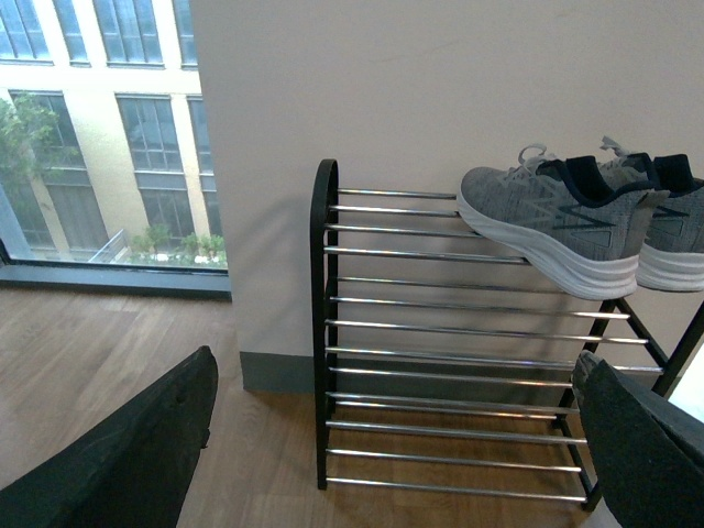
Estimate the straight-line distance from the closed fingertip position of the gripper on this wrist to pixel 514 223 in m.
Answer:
0.34

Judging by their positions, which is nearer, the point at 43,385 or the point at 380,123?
the point at 380,123

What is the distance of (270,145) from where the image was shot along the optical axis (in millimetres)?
564

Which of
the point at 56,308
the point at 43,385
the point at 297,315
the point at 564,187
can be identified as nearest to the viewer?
the point at 564,187

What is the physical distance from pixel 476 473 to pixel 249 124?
658 millimetres

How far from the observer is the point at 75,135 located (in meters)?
1.04

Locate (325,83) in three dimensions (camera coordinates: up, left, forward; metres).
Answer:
(0.221, 0.032, 0.516)

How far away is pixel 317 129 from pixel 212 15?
16.7cm

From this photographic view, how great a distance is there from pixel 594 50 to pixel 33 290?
142.0 centimetres

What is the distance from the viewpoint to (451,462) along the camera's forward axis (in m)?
0.74

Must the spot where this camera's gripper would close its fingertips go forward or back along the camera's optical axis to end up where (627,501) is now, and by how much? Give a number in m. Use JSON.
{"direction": "back", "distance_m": 0.021}

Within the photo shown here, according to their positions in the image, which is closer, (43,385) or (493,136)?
(493,136)

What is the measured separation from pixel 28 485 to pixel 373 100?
51.9cm

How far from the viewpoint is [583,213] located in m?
0.35

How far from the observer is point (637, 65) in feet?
1.58

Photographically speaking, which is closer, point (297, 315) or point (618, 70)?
point (618, 70)

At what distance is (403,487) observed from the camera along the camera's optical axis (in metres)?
0.73

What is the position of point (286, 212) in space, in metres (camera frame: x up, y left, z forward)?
(0.081, 0.092, 0.617)

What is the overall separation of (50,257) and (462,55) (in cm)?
127.4

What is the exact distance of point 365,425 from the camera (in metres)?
0.77

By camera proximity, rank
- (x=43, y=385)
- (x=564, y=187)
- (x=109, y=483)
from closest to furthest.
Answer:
(x=109, y=483) → (x=564, y=187) → (x=43, y=385)

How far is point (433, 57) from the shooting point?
0.49 metres

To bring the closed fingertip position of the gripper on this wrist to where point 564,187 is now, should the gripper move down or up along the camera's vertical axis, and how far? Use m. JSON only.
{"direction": "up", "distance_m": 0.090}

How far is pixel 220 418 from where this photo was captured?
33.25 inches

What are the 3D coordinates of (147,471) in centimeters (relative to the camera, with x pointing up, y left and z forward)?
(-3.4, 3.4, 7.3)

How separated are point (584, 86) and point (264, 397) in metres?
0.74

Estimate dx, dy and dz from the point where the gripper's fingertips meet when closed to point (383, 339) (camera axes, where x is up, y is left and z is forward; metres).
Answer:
(-0.101, -0.047, 0.679)
